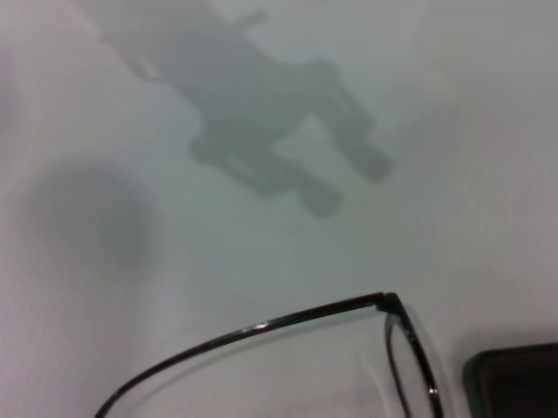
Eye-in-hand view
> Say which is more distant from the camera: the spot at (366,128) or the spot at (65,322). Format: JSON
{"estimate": "spot at (366,128)"}
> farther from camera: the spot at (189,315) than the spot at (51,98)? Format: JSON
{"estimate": false}
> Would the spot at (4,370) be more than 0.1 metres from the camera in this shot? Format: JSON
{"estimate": true}
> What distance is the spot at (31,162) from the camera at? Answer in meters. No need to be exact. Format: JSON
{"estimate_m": 0.29}
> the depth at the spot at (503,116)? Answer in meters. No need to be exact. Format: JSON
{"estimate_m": 0.30}
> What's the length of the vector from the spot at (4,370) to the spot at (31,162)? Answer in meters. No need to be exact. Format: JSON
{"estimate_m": 0.11}
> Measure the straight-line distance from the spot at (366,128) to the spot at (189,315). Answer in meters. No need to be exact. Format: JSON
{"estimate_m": 0.14}
